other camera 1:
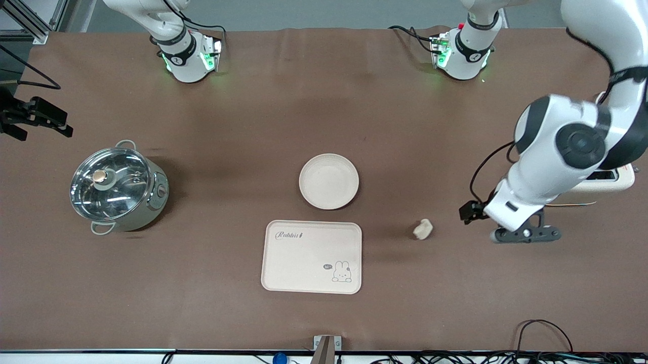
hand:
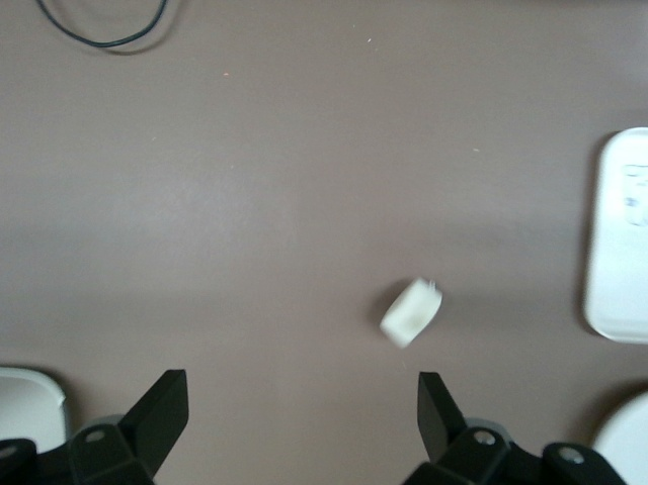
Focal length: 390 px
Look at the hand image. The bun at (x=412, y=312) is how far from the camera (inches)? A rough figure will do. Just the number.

16

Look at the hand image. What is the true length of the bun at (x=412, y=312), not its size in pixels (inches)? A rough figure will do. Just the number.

3

